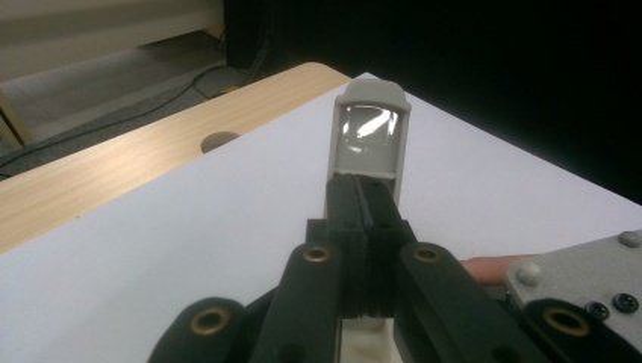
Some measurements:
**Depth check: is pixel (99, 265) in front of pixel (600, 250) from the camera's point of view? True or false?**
false

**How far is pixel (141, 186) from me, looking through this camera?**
Depth: 0.287 meters.

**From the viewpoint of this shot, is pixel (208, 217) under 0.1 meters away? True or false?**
false

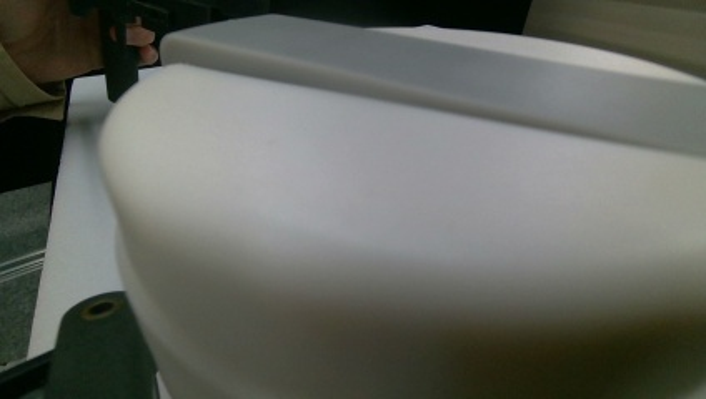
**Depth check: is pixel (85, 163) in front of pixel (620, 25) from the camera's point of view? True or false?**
true

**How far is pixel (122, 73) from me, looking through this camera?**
Depth: 0.286 meters.

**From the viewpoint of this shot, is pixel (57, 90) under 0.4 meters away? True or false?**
true

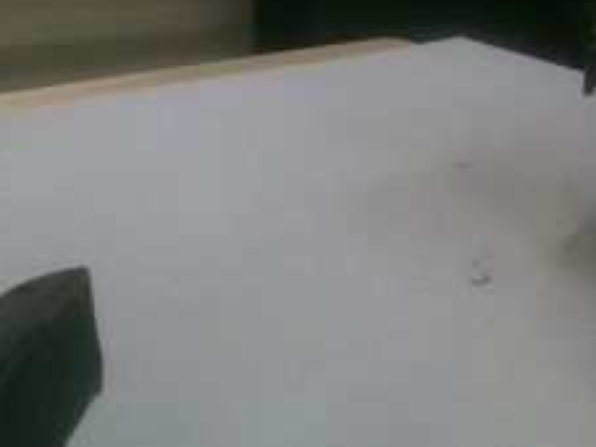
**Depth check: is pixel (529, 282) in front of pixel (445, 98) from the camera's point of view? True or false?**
true

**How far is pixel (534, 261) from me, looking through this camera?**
Depth: 0.283 meters.

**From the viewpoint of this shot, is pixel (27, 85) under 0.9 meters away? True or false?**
false

